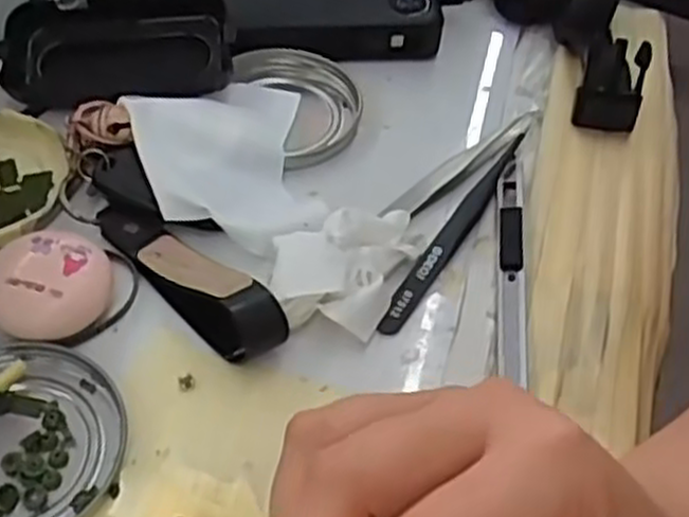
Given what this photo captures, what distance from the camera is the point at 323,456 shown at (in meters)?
0.182

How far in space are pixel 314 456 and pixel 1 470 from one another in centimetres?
15.9

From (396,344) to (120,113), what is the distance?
0.161 metres

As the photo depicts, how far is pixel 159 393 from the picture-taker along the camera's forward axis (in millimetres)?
317

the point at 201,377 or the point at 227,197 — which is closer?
the point at 201,377

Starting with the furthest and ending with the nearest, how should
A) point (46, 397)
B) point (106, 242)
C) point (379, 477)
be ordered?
point (106, 242) → point (46, 397) → point (379, 477)

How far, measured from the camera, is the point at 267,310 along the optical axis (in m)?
0.317

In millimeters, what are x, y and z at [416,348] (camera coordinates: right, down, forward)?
(28, 35, 339)

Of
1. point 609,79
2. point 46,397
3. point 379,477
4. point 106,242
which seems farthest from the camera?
point 609,79

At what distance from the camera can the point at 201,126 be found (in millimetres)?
390

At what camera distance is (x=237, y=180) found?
1.246ft

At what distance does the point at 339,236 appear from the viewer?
34.6 cm

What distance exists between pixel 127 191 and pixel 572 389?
19.7 centimetres

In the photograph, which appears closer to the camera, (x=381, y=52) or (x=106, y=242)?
(x=106, y=242)

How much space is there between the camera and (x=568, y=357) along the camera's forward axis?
340 mm

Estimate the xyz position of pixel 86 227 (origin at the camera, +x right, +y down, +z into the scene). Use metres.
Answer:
(-0.110, -0.013, 0.357)

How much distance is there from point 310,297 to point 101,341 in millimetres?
84

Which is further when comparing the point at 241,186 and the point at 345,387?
the point at 241,186

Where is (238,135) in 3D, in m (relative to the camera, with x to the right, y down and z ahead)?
(-0.050, -0.057, 0.394)

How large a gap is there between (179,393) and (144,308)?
0.044m

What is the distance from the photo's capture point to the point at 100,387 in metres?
0.315

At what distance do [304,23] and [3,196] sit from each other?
0.171m

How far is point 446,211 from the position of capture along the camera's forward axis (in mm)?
376
